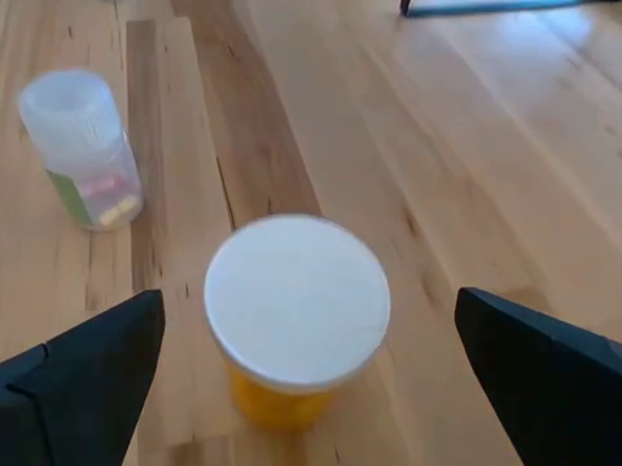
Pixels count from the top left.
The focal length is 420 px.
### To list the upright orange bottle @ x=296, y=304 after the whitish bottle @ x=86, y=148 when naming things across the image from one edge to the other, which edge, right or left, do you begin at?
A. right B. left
B

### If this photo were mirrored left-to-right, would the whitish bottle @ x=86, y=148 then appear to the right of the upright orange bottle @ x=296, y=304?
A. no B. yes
B

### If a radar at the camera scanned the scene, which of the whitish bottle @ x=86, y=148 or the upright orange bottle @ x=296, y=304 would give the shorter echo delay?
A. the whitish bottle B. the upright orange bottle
B

